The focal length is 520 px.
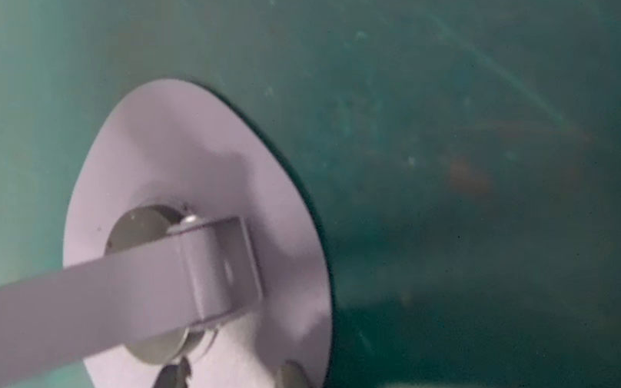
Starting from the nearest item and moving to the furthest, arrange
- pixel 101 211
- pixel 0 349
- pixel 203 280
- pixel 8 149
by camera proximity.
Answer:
pixel 0 349
pixel 203 280
pixel 101 211
pixel 8 149

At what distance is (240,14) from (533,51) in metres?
0.059

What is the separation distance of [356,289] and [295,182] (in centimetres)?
2.2

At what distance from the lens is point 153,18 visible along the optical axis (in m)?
0.127

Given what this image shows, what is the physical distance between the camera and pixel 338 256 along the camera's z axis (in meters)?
0.104

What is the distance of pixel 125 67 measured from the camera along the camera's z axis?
0.133 metres

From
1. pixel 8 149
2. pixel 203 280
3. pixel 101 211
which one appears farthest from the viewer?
pixel 8 149

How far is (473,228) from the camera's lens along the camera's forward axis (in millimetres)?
91

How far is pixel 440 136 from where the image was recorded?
93 millimetres

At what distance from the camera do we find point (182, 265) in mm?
99

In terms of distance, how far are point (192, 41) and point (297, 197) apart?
0.149ft

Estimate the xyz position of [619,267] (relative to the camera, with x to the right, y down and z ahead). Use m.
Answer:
(0.041, 0.008, 0.082)

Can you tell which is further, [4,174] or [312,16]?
[4,174]

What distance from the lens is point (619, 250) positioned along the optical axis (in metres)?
0.082

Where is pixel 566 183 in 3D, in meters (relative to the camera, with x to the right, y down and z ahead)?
(0.036, -0.002, 0.084)

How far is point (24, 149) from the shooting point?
0.162 metres

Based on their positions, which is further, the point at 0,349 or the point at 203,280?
the point at 203,280

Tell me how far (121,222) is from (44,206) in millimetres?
57

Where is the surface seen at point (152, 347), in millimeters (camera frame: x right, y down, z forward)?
(-35, 31, 117)

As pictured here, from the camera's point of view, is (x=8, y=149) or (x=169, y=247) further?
(x=8, y=149)

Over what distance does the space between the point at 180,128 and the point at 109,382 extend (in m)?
0.067

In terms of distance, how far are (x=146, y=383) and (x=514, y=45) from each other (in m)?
0.107

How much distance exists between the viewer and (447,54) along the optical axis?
0.091 meters
